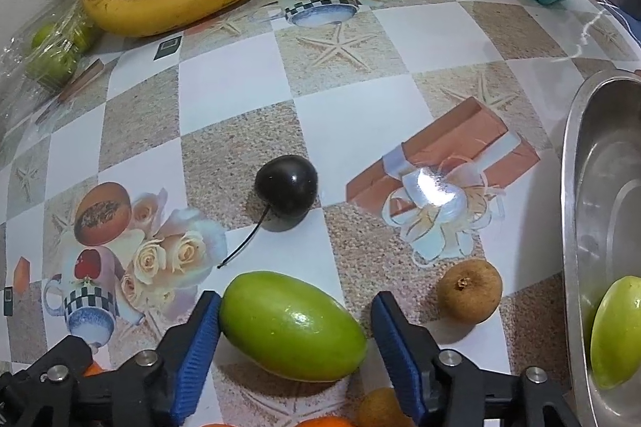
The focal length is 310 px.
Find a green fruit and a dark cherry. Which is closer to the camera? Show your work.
Green fruit: at (285, 324), depth ≈ 9.8 cm
Dark cherry: at (285, 185), depth ≈ 12.8 cm
Depths: 9.8 < 12.8
Answer: green fruit
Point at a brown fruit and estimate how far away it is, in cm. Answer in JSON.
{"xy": [470, 291], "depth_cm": 9.8}
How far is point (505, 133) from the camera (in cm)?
13.2
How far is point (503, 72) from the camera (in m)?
0.141
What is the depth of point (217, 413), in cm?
12.4
